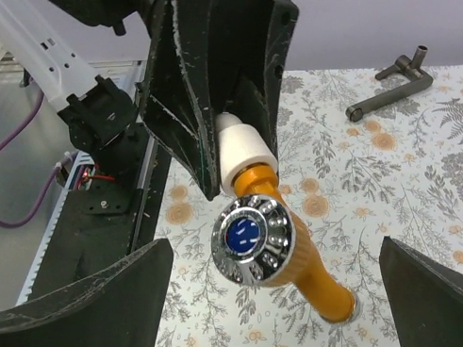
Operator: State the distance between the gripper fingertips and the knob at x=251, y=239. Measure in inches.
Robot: 0.4 in.
